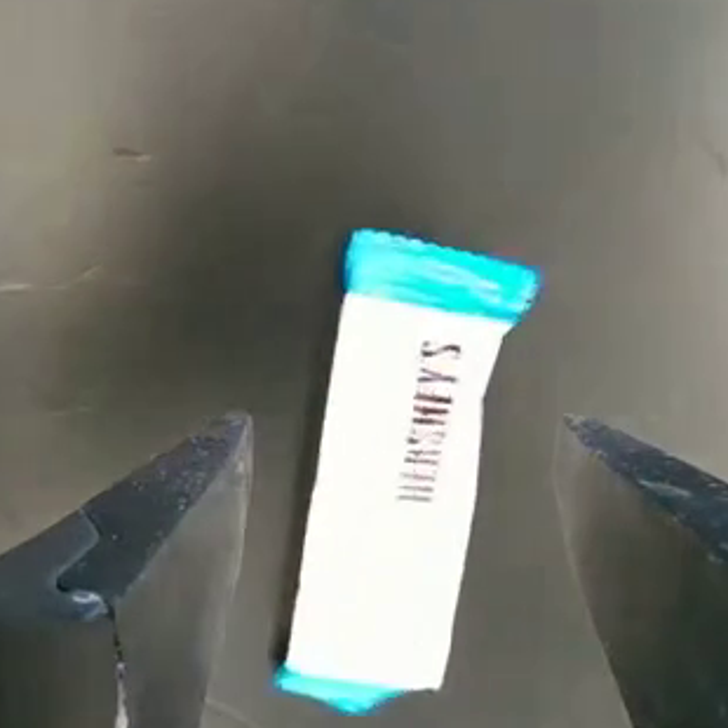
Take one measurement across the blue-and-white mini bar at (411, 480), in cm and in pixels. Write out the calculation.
Actual size ≈ 3.3 cm
Edges: (313, 457), (475, 496)
Size in the image = √((475 - 313)² + (496 - 457)²) = 167 px
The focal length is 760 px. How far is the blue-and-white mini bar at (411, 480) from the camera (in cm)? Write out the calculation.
Depth = focal length × actual size / size in the image = 760 × 3.3 / 167 = 15.0 cm
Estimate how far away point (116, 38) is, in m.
0.13
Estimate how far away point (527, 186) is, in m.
0.15
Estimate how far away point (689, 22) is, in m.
0.15
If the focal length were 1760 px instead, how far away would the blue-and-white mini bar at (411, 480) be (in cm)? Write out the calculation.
Depth = focal length × actual size / size in the image = 1760 × 3.3 / 167 = 34.8 cm
